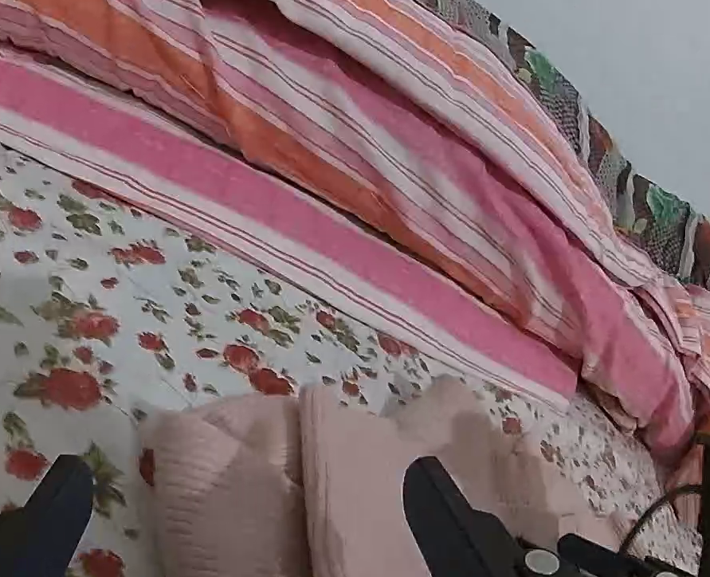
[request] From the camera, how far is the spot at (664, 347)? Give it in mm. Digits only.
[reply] 540
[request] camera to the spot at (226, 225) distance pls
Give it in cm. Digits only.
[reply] 31.8
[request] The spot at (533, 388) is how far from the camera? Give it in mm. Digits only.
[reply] 453
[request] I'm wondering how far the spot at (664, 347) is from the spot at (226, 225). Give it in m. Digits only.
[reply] 0.550
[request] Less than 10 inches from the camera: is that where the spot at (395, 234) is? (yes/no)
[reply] No.
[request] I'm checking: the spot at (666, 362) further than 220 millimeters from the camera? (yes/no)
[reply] Yes.
